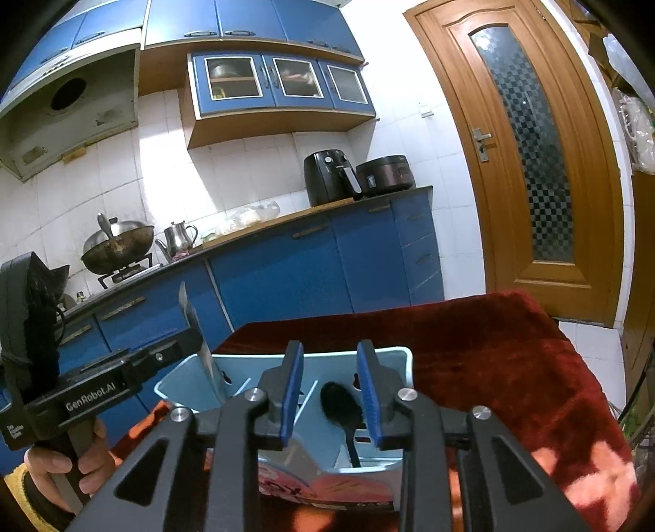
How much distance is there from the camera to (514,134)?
2.608 ft

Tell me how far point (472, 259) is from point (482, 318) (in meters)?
1.169

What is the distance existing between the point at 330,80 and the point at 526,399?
1561mm

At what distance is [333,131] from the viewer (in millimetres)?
1479

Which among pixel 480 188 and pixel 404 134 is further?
pixel 404 134

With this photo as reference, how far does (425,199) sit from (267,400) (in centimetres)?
145.7

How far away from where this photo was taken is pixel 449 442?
65 mm

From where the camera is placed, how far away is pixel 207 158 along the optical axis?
3.418 feet

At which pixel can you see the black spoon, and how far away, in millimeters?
[342, 409], 149 millimeters

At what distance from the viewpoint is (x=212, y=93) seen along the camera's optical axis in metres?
0.733

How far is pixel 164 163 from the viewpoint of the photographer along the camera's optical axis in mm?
913

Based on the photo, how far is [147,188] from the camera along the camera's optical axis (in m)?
0.880

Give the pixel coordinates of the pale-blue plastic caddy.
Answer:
(403, 360)

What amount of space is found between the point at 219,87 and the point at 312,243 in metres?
0.820

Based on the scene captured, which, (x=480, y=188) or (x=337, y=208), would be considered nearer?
(x=337, y=208)

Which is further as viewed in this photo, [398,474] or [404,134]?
[404,134]

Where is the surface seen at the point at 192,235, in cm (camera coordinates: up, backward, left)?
(21.3, -97.2, 59.4)

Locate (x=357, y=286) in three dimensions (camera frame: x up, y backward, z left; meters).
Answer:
(-0.010, -1.017, -0.118)

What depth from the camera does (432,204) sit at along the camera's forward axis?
1337mm
